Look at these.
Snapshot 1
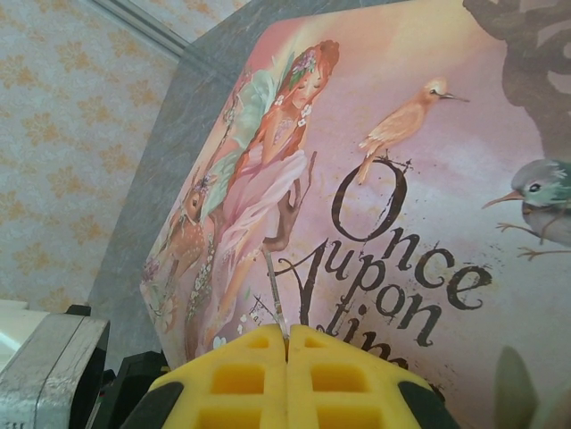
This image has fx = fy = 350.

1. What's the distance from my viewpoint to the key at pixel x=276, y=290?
12.5 centimetres
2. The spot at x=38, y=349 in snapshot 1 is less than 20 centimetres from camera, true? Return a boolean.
True
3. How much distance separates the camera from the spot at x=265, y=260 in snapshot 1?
13.2 centimetres
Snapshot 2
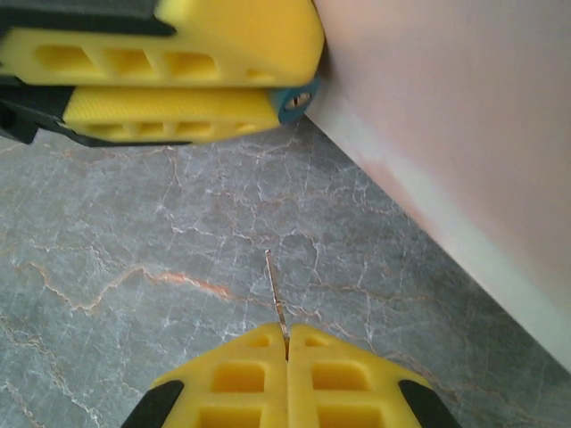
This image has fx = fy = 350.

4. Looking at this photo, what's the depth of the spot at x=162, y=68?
7.0 centimetres
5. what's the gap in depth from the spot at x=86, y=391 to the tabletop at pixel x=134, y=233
3.8 centimetres
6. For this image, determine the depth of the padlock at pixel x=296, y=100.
9.5 centimetres
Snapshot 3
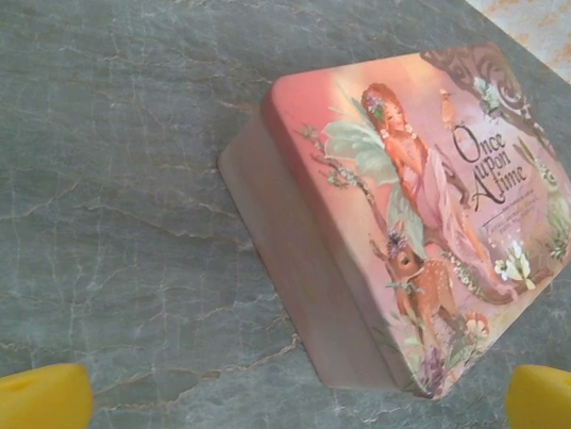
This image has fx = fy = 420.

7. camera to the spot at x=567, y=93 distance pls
60.2 centimetres
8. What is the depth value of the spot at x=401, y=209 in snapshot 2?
16.5 centimetres
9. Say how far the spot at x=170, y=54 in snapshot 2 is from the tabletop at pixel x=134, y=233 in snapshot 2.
18.9 centimetres
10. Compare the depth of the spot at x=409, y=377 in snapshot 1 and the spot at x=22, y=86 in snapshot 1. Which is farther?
The spot at x=22, y=86 in snapshot 1
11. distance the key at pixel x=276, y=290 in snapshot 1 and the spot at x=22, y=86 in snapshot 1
66.8 centimetres
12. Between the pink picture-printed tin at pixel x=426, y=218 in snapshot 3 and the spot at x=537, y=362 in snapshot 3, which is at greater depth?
The spot at x=537, y=362 in snapshot 3
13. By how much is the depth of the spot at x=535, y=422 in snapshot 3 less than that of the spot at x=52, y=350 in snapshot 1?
3.8 centimetres
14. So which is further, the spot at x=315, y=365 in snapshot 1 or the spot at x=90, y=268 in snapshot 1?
The spot at x=90, y=268 in snapshot 1
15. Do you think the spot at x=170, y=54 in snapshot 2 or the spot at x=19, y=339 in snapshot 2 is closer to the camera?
The spot at x=170, y=54 in snapshot 2
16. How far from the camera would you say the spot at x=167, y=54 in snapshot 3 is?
28.5 centimetres
